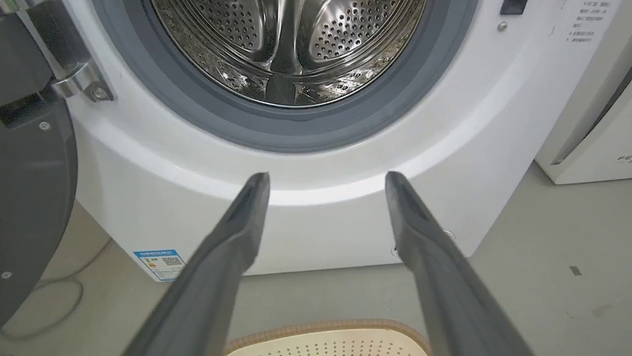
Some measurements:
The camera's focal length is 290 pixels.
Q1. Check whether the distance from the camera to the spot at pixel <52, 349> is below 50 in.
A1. yes

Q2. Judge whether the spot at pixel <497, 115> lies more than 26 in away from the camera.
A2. no

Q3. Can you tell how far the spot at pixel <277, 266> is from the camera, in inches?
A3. 21.5 in

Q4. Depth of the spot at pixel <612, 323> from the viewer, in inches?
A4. 18.9 in

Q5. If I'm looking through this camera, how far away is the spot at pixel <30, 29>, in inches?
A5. 9.6 in

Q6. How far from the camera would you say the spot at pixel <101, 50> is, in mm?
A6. 277 mm

